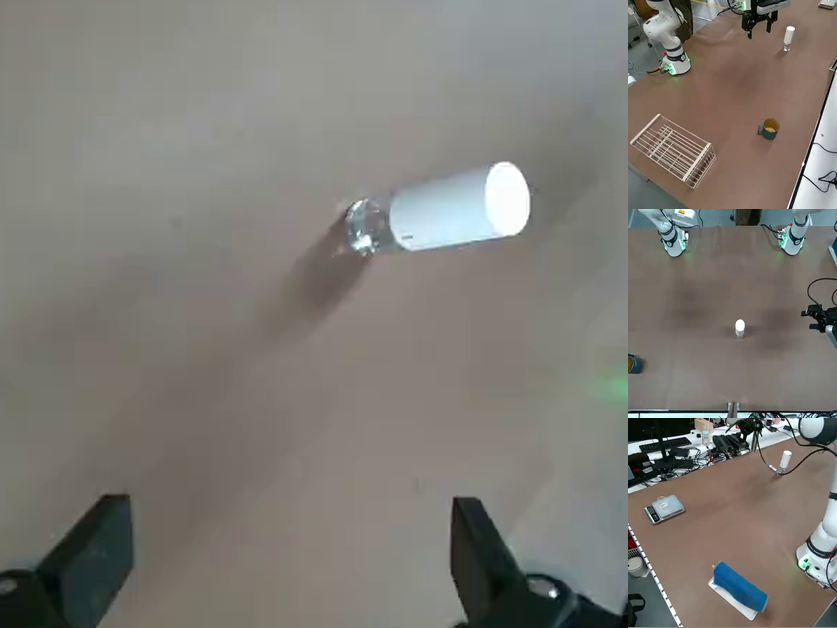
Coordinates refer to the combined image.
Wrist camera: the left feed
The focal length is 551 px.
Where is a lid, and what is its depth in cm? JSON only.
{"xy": [509, 200], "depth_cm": 44.2}
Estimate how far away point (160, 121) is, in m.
0.460
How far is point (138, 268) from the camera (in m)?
0.446
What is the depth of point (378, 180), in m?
0.606
